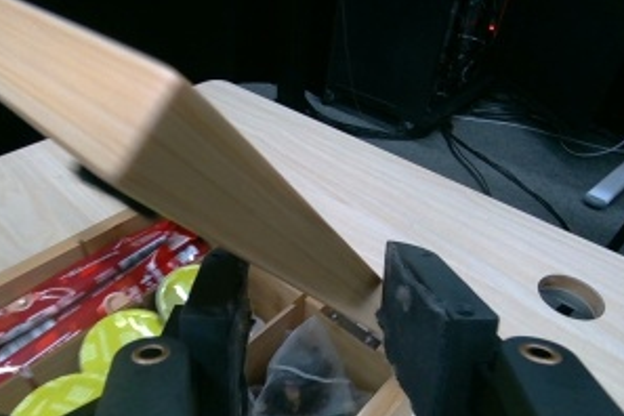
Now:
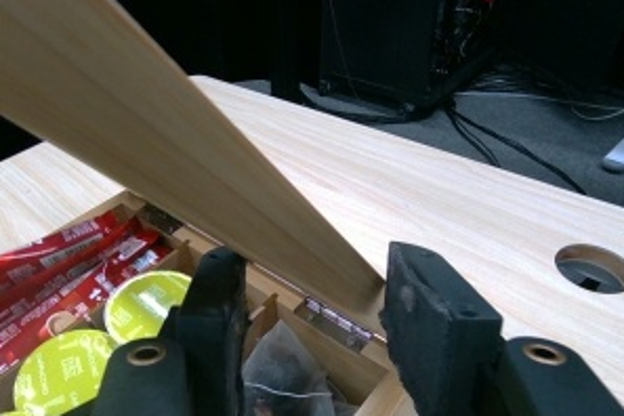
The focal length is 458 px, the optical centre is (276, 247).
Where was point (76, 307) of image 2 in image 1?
[129, 290]
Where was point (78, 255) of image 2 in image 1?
[131, 245]
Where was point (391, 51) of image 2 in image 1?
[397, 70]
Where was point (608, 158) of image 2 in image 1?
[590, 194]
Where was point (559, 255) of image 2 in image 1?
[542, 282]
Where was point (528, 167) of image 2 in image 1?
[516, 195]
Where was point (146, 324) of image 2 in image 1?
hidden
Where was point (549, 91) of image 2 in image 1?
[541, 124]
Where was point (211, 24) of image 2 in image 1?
[225, 24]
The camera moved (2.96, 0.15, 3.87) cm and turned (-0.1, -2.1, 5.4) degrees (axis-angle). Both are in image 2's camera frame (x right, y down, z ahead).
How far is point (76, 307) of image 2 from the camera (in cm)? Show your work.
In image 1: (129, 290)
Lens distortion: small
With the camera's turn undone = (129, 290) rotated by (0.1, 2.1, -5.4) degrees = (152, 301)
Shift in x = 152 - 76 = 76 px
Pixels from centre = 152 - 276 = -124 px
Depth = (focal length * move right - pixels from centre * move ahead) / shift = (458 * 2.96 - (-124) * 3.87) / 76 = (1355.68 - (-479.88)) / 76 = 1835.56 / 76 = 24.2 cm
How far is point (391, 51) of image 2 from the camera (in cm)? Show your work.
In image 1: (397, 70)
Lens distortion: small
With the camera's turn undone = (397, 70) rotated by (0.1, 2.1, -5.4) degrees = (398, 56)
Shift in x = 398 - 391 = 7 px, too small to triangulate
Estimated depth ~ 160.4 cm
